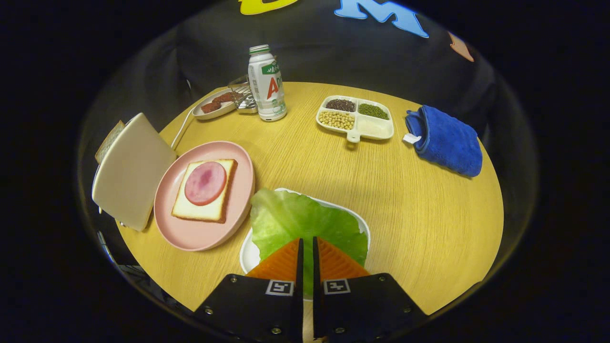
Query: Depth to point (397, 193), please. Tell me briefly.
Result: 22.5 centimeters or so.
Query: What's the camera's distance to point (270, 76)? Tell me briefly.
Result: Maybe 23.3 centimeters.
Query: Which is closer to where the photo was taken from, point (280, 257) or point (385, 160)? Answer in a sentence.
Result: Point (280, 257) is in front.
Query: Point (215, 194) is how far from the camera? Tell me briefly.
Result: About 20.3 centimeters.
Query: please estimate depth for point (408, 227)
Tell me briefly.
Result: 18.7 centimeters or so.
